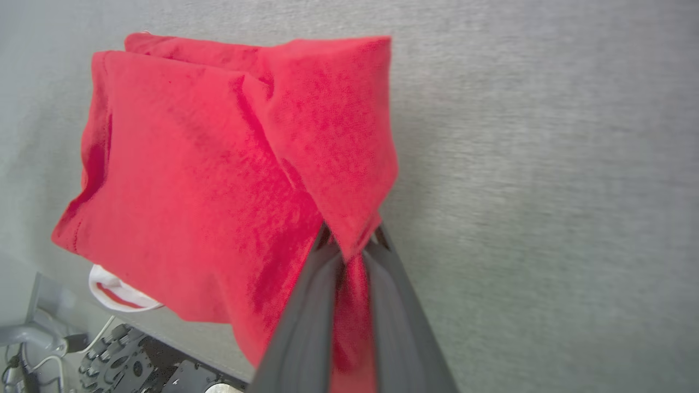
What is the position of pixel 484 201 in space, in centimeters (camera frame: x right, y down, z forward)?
(6.2, 0.4, 12.1)

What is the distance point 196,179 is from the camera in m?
0.135

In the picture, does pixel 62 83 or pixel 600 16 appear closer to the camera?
pixel 600 16

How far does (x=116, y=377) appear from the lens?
43.7cm

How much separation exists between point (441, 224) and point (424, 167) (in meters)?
0.029

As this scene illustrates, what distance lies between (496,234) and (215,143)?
141 millimetres

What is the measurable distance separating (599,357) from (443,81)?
0.139 metres

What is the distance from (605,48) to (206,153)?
193 mm

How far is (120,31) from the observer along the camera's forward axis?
240 mm

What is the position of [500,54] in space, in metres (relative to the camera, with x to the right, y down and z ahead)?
(0.073, -0.066, 0.125)

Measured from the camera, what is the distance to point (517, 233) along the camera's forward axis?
116 mm

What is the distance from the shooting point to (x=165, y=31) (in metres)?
0.214

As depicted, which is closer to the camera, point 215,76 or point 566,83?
point 566,83

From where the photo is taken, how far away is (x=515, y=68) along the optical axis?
0.123 metres

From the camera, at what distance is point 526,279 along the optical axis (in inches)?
4.48

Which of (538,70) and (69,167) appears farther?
(69,167)

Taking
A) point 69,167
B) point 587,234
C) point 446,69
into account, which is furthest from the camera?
point 69,167

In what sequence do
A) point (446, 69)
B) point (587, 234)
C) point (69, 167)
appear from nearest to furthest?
point (587, 234) < point (446, 69) < point (69, 167)

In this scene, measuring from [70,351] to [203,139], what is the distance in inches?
37.71

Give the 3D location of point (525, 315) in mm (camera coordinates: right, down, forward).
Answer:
(77, 53, 113)

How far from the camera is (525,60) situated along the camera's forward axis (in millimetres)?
122

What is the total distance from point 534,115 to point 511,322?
93 millimetres

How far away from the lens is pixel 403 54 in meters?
0.141
